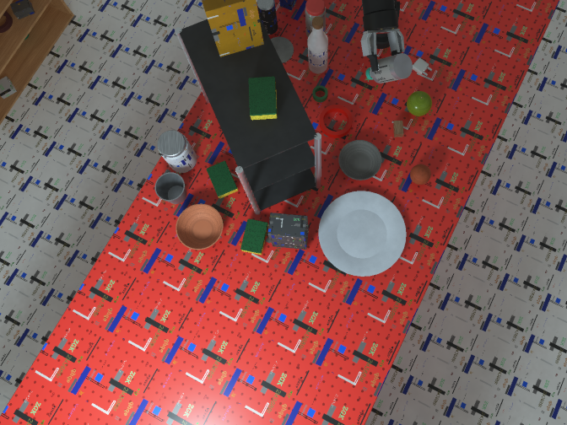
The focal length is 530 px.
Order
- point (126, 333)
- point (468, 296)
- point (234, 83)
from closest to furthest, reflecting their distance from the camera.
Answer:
point (234, 83) < point (126, 333) < point (468, 296)

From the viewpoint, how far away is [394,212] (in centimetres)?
152.6

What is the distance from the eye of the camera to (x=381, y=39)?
1.647m

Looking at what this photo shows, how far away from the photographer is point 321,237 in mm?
1521

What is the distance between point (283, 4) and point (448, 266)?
1.296 m

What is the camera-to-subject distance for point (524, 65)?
5.354 feet

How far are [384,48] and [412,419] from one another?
4.797 ft

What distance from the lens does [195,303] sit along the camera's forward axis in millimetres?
1512

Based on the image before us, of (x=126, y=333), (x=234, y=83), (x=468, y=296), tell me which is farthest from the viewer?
(x=468, y=296)

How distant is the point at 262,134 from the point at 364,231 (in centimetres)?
47.4

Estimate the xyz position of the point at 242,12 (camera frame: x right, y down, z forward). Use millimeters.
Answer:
(-87, -429, 1149)

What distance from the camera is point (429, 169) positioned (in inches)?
59.61

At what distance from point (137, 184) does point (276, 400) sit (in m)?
1.398

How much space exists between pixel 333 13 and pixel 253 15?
63.4 centimetres

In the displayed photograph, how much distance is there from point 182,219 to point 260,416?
1.907ft

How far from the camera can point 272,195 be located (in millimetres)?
1572

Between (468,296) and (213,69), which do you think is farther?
(468,296)

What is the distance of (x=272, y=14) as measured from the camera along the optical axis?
161.8 cm

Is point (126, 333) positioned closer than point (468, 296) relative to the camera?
Yes

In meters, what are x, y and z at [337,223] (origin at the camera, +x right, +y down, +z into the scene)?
(0.155, 0.033, 1.537)

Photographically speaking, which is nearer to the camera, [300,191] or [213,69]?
[213,69]

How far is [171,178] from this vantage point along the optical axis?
1559 mm

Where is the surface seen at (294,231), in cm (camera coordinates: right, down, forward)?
(2.8, 4.9, 137.9)
